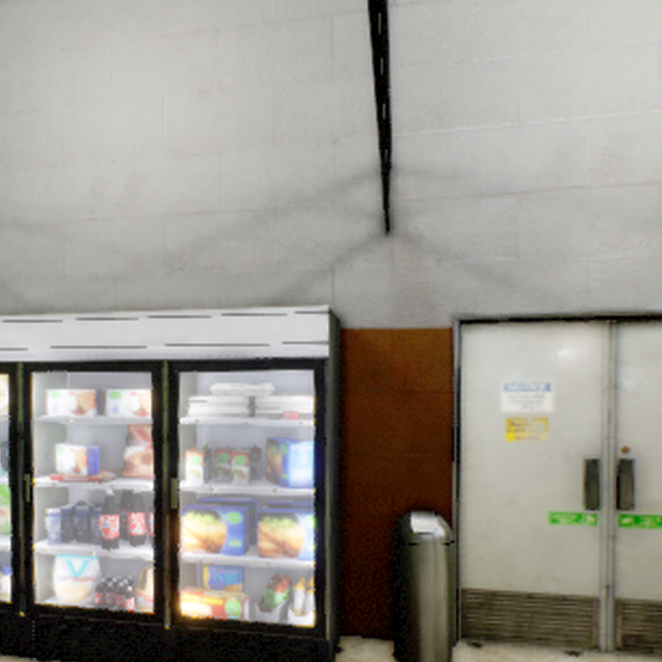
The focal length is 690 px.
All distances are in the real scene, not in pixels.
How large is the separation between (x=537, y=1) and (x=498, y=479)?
3.22 metres

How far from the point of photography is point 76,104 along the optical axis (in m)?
5.40

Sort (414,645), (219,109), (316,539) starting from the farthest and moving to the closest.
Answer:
(219,109) > (414,645) > (316,539)

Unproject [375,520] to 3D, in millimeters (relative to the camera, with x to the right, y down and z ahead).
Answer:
(296, 1375, 4970)

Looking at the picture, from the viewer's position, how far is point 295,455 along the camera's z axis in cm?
423

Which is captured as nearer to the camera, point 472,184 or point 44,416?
point 44,416

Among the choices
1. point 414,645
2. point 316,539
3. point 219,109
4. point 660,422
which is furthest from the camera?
point 219,109

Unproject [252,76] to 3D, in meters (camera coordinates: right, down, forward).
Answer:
(-0.62, -1.84, 5.29)

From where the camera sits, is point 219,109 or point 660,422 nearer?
point 660,422

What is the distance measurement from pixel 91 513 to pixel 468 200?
3400 millimetres

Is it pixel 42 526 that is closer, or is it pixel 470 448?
pixel 42 526

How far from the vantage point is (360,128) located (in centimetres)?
519

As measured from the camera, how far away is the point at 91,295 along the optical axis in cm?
528

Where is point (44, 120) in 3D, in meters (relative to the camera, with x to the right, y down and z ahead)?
(-2.30, -1.67, 5.42)

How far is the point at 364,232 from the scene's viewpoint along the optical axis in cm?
513

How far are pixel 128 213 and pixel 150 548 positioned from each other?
256cm

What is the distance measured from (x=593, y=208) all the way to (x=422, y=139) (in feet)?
3.99

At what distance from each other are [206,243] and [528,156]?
7.53 ft

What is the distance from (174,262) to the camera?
5.24 m

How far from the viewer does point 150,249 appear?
5263 millimetres

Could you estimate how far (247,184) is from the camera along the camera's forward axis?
523 cm

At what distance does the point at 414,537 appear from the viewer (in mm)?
4488

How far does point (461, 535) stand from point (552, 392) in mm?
1168
